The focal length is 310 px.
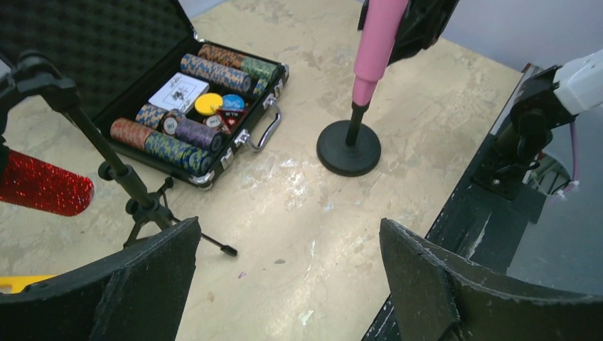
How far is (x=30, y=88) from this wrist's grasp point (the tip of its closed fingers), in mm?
179

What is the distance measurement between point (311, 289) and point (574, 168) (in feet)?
1.606

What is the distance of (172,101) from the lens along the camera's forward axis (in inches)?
21.28

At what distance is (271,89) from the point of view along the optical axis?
55.4cm

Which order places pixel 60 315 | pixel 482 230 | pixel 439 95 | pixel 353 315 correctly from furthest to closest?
pixel 439 95
pixel 482 230
pixel 353 315
pixel 60 315

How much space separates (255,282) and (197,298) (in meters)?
0.076

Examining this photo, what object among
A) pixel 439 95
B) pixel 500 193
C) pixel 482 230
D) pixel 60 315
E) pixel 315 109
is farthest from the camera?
pixel 439 95

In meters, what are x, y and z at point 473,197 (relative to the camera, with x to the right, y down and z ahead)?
(0.268, 0.040, 0.487)

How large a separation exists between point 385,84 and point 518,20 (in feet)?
1.063

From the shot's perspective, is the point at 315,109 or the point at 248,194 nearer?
the point at 248,194

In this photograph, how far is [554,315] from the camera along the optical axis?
1.86 inches

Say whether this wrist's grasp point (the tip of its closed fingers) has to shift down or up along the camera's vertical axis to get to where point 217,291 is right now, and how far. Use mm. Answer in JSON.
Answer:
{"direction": "down", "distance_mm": 130}

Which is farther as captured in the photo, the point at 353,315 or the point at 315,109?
the point at 315,109

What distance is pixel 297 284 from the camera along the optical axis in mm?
404

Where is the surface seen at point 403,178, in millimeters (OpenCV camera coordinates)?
(162, 9, 508)

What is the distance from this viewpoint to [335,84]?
62.8cm

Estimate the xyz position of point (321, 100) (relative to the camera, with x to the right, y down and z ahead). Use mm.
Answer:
(30, -142, 599)

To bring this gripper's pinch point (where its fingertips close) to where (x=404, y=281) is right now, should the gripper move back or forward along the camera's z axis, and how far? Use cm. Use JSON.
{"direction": "back", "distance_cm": 3.6}

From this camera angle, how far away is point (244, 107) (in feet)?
1.836

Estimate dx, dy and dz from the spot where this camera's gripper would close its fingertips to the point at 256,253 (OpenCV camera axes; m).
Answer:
(-0.061, 0.088, 0.276)

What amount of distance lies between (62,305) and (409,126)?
579mm

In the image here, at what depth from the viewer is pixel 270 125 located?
21.46 inches

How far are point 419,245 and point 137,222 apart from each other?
34.6 centimetres

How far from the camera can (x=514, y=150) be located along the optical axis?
49.3 centimetres

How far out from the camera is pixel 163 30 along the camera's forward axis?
22.79 inches

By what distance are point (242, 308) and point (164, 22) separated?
534mm
